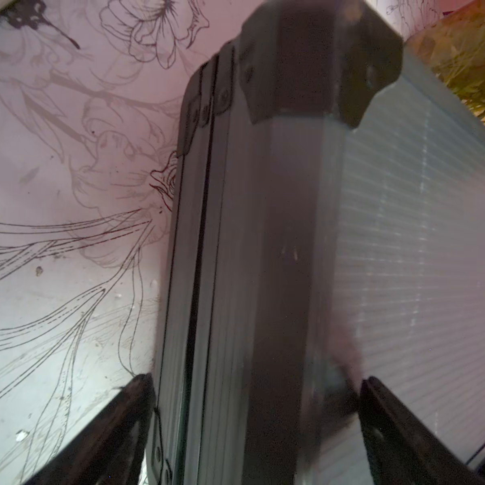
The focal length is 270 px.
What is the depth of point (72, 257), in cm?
13.2
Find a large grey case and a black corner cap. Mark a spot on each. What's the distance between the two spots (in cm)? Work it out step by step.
Large grey case: at (354, 236), depth ≈ 9.2 cm
Black corner cap: at (319, 54), depth ≈ 8.0 cm
Gap across the image ≈ 5.2 cm
Depth gap = 9.2 − 8.0 = 1.2 cm
Straight-line distance = √(gap across the image² + depth gap²) = √(5.2² + 1.2²) = 5.3 cm
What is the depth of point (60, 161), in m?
0.127
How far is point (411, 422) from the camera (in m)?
0.073
